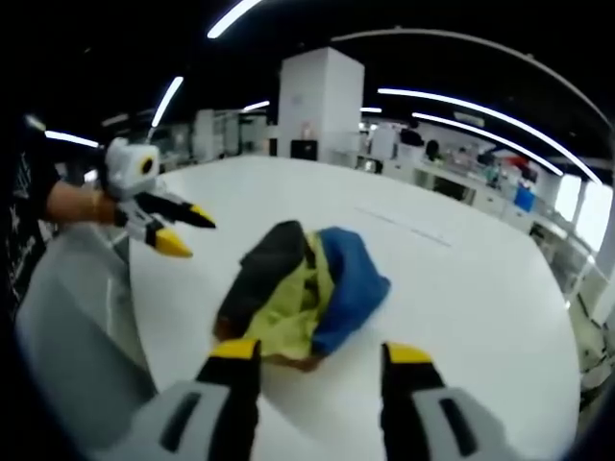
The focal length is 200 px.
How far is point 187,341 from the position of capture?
0.184 metres

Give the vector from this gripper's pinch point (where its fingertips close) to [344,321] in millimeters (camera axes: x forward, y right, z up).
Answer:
(35, 13, -6)

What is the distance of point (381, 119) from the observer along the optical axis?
5298 mm

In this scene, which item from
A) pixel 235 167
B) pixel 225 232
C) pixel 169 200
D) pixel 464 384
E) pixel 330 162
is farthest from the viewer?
pixel 330 162

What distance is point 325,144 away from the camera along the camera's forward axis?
8.827 ft

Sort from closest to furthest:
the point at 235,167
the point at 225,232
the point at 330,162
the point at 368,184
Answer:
the point at 225,232 → the point at 368,184 → the point at 235,167 → the point at 330,162

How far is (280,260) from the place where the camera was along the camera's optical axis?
23.3 centimetres

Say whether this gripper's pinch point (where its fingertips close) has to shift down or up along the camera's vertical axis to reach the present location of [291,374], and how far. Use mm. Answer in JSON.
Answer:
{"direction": "down", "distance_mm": 68}

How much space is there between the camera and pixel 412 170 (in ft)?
6.748

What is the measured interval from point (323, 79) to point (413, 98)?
3.760 meters

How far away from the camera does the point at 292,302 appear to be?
220 millimetres

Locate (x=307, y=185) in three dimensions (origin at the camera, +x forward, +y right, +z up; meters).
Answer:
(0.756, -0.030, 0.244)

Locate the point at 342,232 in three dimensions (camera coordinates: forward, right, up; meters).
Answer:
(0.243, 0.033, 0.019)

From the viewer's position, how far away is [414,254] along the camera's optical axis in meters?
0.375

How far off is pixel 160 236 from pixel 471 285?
48.3cm

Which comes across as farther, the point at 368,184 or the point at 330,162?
the point at 330,162

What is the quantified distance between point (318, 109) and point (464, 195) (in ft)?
8.510

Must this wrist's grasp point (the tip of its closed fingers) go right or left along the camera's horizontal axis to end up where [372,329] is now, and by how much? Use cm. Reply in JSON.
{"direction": "right", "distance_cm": 5.7}

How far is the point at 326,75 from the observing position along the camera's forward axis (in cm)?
209.2

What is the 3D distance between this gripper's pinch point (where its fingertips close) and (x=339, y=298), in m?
0.047

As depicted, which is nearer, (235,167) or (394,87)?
(235,167)

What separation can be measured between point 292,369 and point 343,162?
3275mm

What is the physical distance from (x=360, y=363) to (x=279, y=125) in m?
3.614

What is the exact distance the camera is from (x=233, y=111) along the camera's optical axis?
476.8cm

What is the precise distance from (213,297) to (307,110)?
3117 millimetres

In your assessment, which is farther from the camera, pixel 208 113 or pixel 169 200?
pixel 208 113

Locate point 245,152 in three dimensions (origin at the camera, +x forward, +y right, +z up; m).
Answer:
(5.588, -2.214, 3.057)
